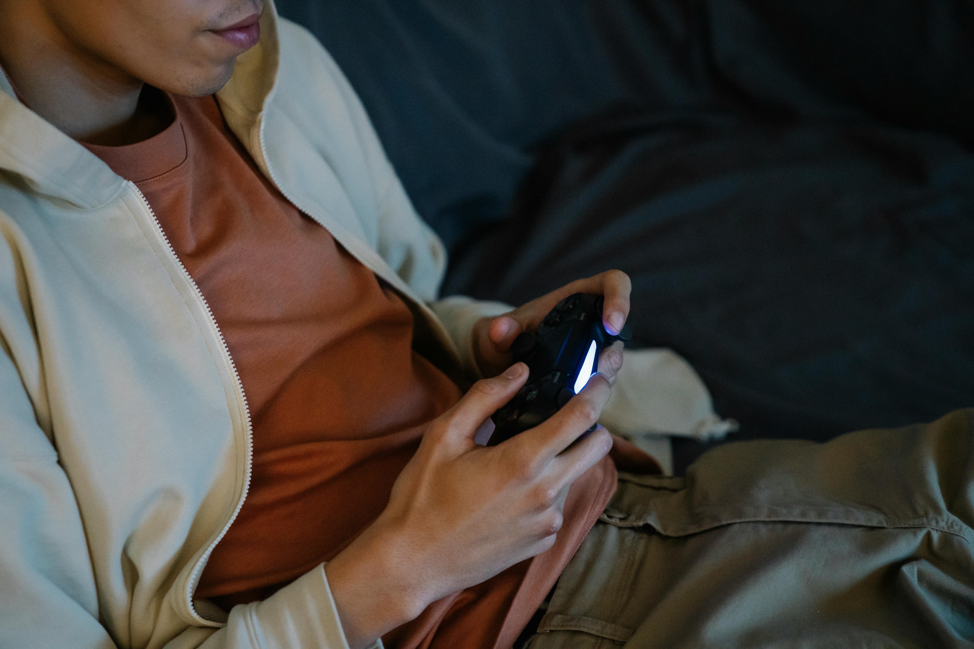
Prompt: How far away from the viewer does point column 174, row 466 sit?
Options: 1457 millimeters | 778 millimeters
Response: 778 millimeters

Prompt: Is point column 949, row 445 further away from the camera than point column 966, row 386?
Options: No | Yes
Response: No

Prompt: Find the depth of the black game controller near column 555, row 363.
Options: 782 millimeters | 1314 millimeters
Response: 782 millimeters

